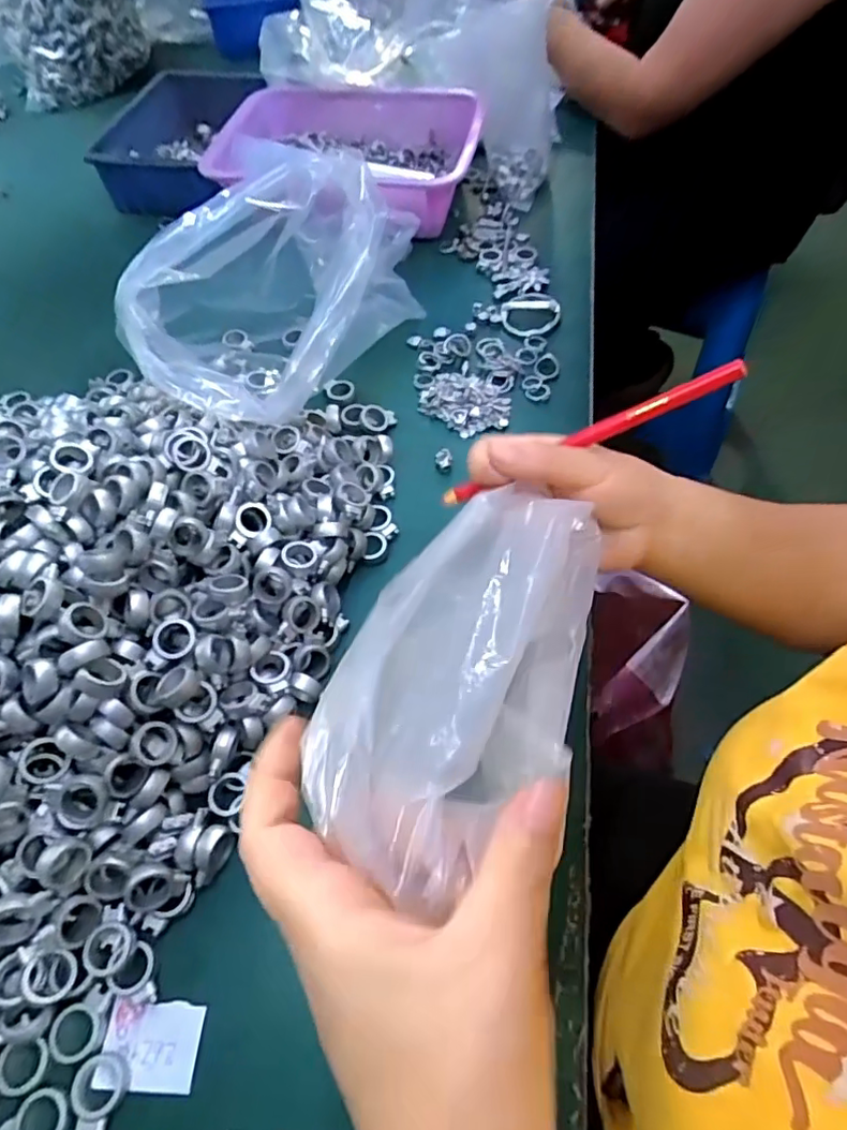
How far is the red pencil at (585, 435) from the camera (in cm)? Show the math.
Edges: (444, 504), (745, 367)
True size across the line of sight: about 17.4 cm
Size in pixels = sqrt((745 - 444)^2 + (504 - 367)^2) = 331 px
Focal length: about 620 px
Distance = focal length * true size / size in pixels = 620 * 17.4 / 331 = 32.6 cm
